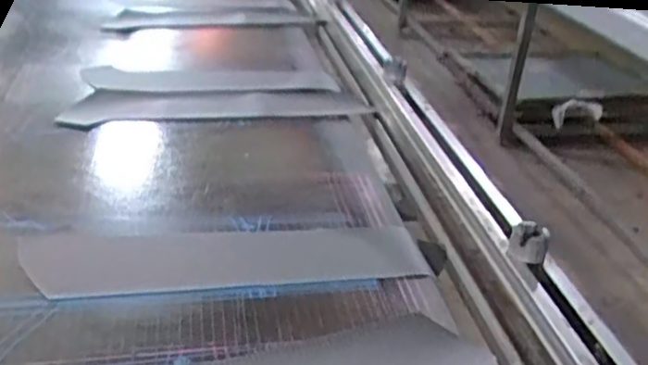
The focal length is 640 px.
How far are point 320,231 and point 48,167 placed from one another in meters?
0.371

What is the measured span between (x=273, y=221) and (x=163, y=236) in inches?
4.98

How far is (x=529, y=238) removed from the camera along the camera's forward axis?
0.657 m

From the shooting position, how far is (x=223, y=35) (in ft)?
5.534

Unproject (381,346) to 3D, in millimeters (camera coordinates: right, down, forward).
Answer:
(52, 148, 581)

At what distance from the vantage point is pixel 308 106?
1037 millimetres

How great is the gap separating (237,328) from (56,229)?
25.5 centimetres

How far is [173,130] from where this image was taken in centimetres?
93.7

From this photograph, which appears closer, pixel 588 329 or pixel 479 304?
pixel 588 329

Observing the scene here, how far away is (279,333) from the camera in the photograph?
0.590 m

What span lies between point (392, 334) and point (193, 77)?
2.422 feet

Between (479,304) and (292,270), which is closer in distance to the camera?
(479,304)

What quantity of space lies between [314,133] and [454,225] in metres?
0.280

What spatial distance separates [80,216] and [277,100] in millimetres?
410

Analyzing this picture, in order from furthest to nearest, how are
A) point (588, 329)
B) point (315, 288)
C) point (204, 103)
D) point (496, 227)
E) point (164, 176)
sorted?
point (204, 103) > point (164, 176) > point (496, 227) > point (315, 288) > point (588, 329)

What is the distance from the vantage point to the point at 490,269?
2.245 feet

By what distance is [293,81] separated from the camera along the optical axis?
3.884 feet

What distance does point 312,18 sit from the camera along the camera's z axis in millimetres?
1756

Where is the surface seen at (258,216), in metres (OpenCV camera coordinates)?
(-0.077, 0.040, 0.759)

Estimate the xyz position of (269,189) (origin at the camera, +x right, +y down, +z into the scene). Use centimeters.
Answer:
(-6.9, 0.9, 81.2)

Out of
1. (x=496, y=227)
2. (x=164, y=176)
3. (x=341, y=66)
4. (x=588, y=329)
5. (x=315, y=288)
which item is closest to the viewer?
(x=588, y=329)

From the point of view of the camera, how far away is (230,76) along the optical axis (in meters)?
1.182

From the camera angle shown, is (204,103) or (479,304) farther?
(204,103)
